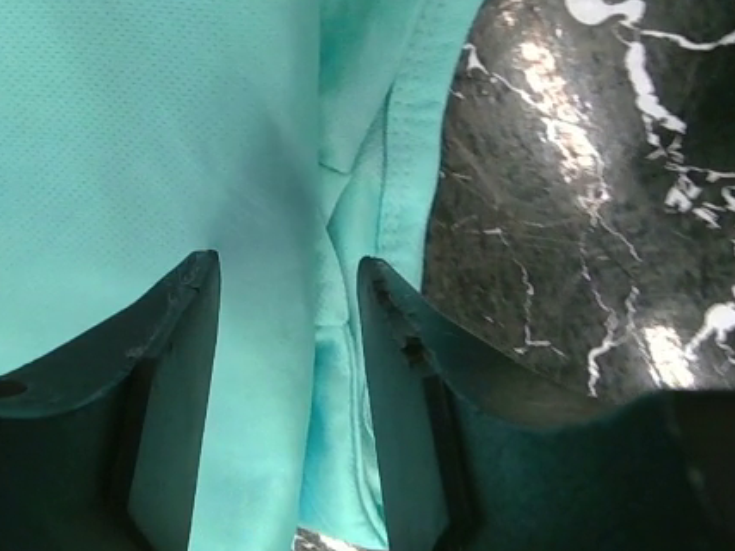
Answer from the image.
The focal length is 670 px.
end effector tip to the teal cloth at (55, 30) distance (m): 0.073
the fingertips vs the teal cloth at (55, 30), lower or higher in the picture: lower
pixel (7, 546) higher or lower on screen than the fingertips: lower
